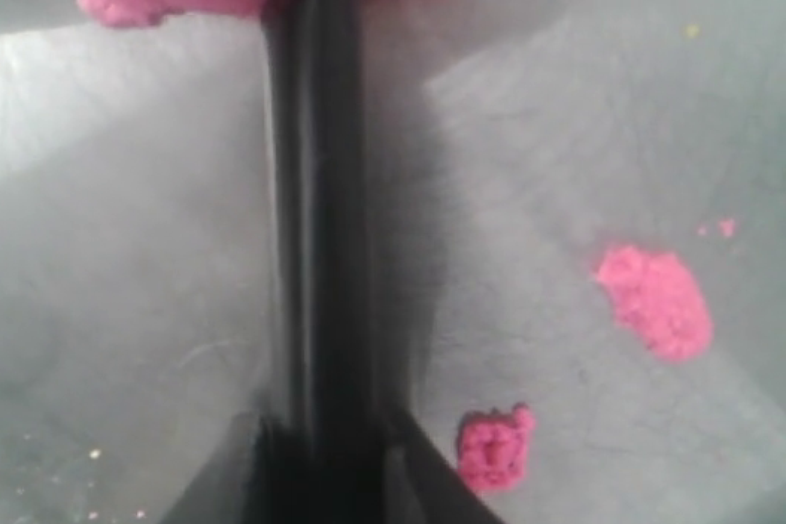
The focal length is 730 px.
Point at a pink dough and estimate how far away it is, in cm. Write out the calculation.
Pixel: (655, 296)
Opposite edges: (628, 245), (685, 358)
Size in the image = √((685 − 628)² + (358 − 245)²) = 127 px
Actual size ≈ 2.0 cm
Distance = focal length × actual size ÷ size in the image = 730 × 2.0 ÷ 127 = 11.5 cm
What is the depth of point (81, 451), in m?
0.13
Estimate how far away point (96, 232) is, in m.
0.12
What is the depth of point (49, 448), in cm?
12.9
